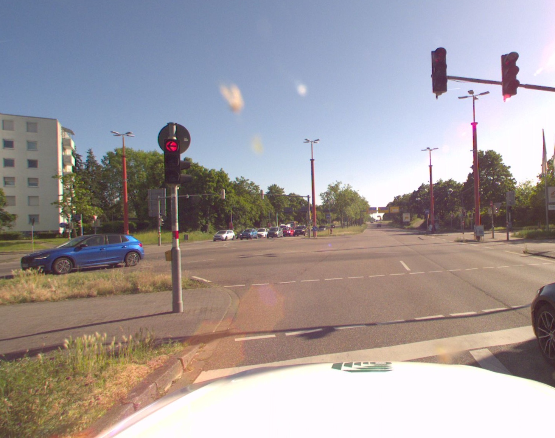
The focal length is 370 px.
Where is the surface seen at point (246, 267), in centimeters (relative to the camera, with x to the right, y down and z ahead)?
(-102, 183, 1457)

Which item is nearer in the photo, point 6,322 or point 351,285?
point 6,322

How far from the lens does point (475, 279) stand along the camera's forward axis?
361 inches

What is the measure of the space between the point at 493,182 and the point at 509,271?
5508cm

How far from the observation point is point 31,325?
23.6 ft

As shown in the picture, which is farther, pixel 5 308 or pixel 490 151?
pixel 490 151

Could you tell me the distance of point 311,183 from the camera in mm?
48371

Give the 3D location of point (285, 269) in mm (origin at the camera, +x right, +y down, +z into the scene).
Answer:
(401, 1785, 13342)

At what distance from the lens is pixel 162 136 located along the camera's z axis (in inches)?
301

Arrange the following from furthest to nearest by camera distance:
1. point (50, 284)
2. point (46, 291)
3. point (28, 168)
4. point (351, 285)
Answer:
point (28, 168) → point (50, 284) → point (46, 291) → point (351, 285)

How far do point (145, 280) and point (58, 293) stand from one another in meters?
1.83

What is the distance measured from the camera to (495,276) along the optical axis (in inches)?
369

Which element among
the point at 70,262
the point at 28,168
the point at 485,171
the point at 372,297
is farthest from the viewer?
the point at 28,168

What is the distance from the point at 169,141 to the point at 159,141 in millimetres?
407

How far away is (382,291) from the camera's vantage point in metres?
8.17

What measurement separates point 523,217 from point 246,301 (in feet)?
220

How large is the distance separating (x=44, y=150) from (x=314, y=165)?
141ft

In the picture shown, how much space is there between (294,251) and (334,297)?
47.0ft

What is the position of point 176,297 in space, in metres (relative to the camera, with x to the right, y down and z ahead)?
(-2.15, 1.77, 8.96)

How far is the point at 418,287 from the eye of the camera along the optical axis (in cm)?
838

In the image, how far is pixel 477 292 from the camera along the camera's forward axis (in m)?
7.33

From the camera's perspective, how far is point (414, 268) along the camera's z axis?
39.2ft

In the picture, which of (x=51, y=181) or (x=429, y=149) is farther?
(x=51, y=181)
